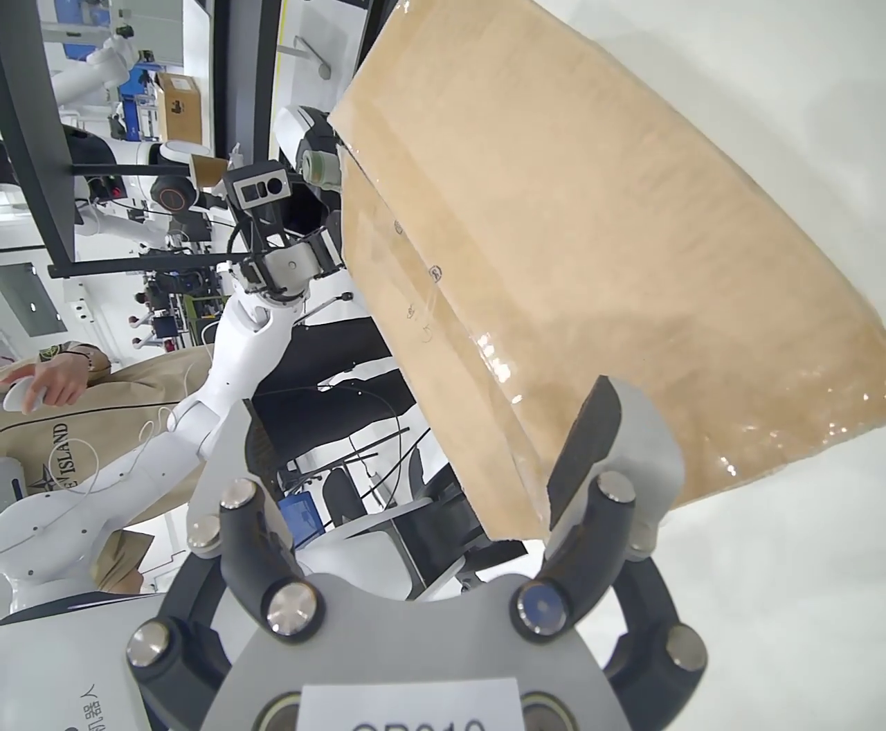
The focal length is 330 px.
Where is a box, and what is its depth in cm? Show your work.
Position in the image: (176, 92)
Edge pixels: (157, 109), (200, 107)
Span in the image = sqrt((200 - 157)^2 + (109 - 107)^2) = 43 px
Actual span ≈ 16.4 cm
Distance from the camera = focal length * actual span / span in the image = 330 * 16.4 / 43 = 125.9 cm
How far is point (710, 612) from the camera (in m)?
0.282
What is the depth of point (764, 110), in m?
0.187
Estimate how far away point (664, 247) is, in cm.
12.2
